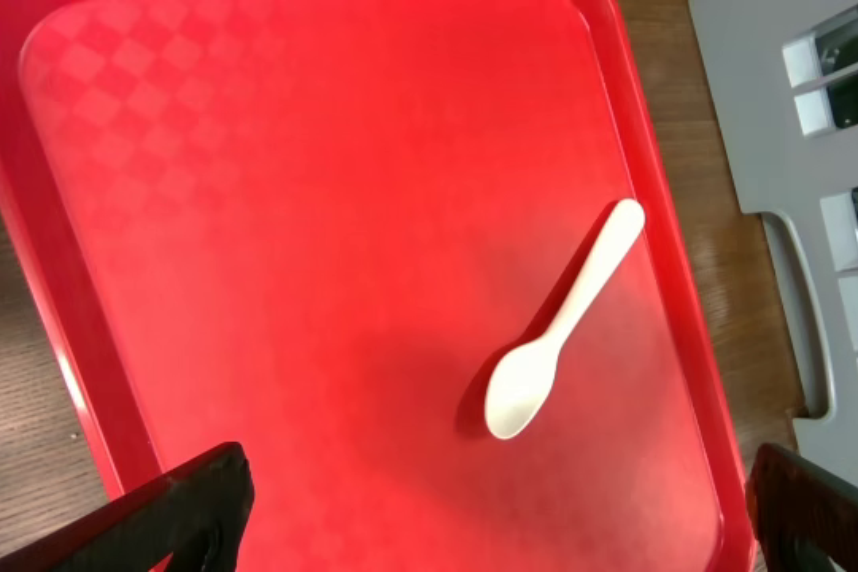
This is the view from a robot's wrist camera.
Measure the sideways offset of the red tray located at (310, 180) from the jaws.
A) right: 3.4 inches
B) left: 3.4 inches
B) left: 3.4 inches
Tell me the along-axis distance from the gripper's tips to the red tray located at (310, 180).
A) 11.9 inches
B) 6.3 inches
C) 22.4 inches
B) 6.3 inches
